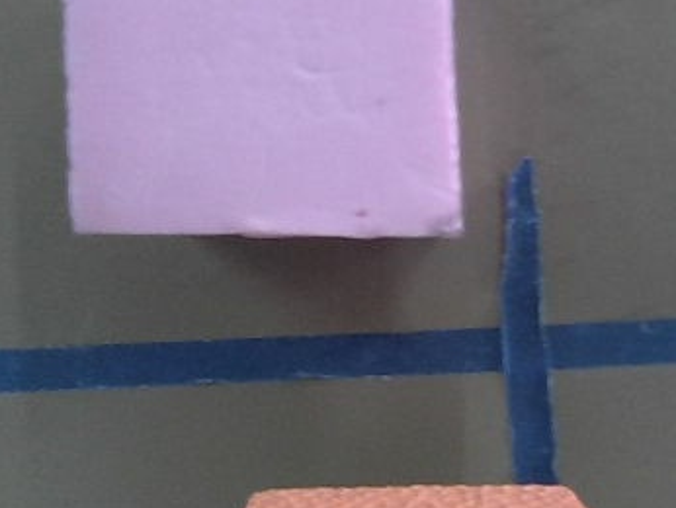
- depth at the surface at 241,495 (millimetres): 207
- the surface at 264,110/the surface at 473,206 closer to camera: surface at 264,110
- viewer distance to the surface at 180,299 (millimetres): 207
